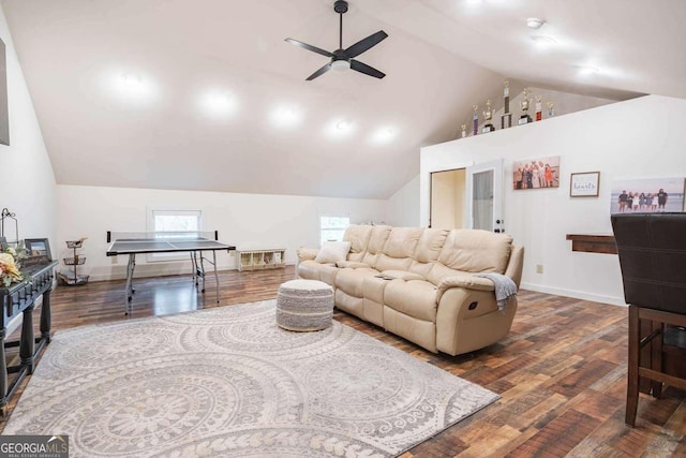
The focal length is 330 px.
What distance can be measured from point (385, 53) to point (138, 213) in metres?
4.87

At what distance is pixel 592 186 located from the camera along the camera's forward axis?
14.1ft

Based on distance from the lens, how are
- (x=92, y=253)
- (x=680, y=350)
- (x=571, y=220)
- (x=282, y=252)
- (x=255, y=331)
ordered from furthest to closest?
(x=282, y=252)
(x=92, y=253)
(x=571, y=220)
(x=255, y=331)
(x=680, y=350)

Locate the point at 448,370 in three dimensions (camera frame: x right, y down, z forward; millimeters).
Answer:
(773, 1035, 2443)

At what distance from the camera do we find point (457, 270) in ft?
10.6

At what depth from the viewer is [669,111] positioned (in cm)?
370

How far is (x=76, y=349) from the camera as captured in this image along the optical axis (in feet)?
8.90

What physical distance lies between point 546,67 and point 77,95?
18.4 feet

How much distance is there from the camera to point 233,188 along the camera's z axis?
663 centimetres

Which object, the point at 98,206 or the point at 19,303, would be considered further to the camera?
the point at 98,206

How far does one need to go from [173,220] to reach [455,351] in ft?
18.3

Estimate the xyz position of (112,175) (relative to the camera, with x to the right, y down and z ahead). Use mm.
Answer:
(-3772, -875, 5453)

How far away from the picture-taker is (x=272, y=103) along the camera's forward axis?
199 inches

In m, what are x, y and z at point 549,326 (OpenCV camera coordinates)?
(2.09, 0.99, 3.38)

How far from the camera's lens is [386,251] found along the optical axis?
413cm

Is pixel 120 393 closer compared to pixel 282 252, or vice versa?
pixel 120 393

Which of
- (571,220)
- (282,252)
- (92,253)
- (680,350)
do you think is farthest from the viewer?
(282,252)

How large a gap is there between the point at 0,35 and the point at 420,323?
456cm

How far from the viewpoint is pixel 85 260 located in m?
5.32

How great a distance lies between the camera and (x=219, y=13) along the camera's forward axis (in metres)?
3.61

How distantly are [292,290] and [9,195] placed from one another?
115 inches

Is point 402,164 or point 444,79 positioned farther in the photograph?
point 402,164

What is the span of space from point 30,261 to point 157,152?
10.1 feet
